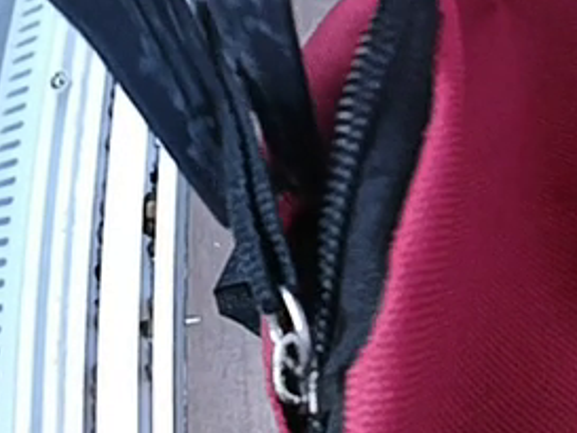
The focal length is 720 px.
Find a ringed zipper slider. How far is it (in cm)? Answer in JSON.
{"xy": [290, 336], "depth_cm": 8.4}
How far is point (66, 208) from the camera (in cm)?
32.9
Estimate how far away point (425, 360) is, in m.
0.080
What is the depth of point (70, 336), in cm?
30.2
